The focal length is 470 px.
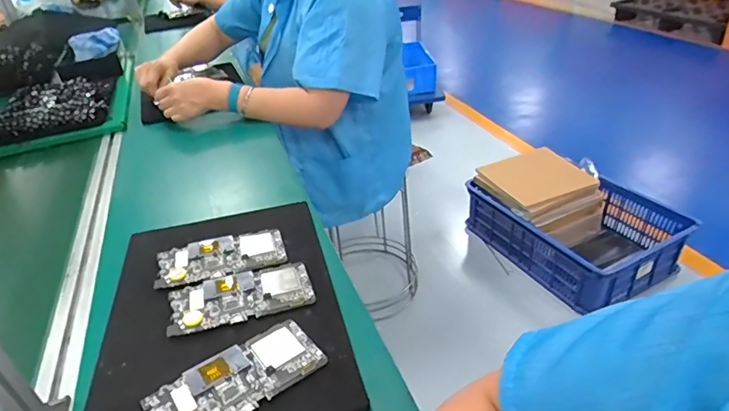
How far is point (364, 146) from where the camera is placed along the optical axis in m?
1.11

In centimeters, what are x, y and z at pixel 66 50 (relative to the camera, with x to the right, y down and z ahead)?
(-83.9, -43.6, 129.1)

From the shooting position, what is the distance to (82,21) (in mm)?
1591

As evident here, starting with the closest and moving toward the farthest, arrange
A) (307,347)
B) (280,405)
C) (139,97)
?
1. (280,405)
2. (307,347)
3. (139,97)

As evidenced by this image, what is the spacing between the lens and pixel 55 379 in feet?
1.49

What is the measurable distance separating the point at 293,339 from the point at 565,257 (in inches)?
42.99

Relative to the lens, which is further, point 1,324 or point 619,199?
point 619,199

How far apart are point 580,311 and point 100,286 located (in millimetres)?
1273

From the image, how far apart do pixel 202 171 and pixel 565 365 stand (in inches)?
26.32

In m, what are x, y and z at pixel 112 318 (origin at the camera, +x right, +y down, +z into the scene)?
(-0.277, 0.124, 0.499)

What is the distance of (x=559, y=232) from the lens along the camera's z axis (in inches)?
60.99

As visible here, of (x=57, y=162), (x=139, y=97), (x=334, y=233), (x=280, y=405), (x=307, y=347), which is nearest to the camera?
(x=280, y=405)

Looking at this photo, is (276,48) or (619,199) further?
(619,199)

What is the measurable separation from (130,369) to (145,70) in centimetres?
75.0

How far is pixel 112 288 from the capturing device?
0.54m

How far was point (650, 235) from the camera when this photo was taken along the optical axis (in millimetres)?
1552

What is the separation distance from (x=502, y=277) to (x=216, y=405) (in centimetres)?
131.4

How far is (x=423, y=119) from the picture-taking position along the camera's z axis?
2.53 meters

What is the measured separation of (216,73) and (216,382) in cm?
95.7

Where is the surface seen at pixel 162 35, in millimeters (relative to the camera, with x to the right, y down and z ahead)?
(-740, -622, 1692)

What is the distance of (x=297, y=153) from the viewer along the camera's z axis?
108.1cm

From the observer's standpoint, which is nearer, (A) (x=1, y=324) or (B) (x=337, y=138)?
(A) (x=1, y=324)

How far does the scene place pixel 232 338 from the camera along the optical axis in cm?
46.8
